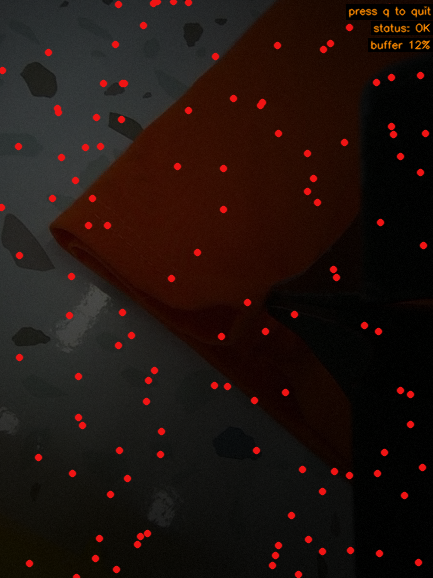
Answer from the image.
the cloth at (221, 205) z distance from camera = 7 in
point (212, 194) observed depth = 7 in
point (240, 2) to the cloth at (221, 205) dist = 6 in
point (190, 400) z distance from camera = 6 in
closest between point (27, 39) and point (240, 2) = point (27, 39)
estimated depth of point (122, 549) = 5 in
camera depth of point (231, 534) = 6 in
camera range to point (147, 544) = 5 in
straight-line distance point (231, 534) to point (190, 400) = 2 in
